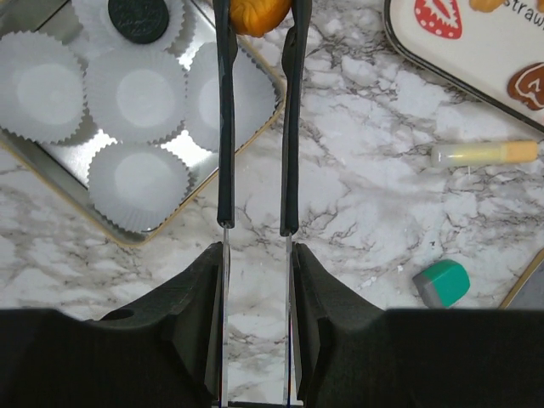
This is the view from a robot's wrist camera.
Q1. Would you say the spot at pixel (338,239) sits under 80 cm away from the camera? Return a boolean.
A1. true

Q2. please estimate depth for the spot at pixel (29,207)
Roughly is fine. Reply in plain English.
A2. 30 cm.

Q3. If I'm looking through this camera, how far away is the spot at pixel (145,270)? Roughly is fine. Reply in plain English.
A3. About 32 cm from the camera.

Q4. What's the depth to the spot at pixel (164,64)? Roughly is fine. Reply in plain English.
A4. Somewhere near 29 cm.

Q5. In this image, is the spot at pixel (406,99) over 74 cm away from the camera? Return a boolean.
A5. false

